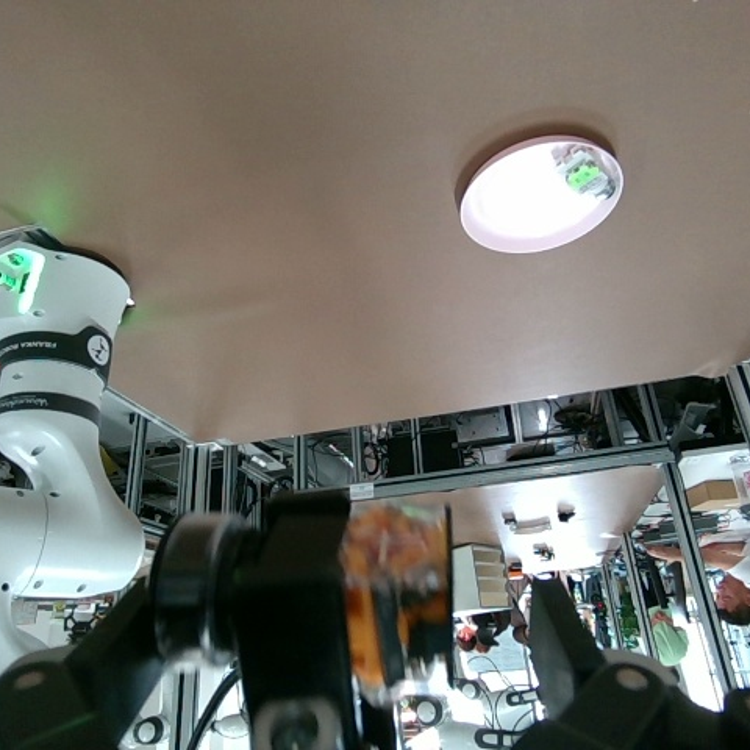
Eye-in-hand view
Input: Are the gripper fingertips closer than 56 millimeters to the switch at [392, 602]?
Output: Yep
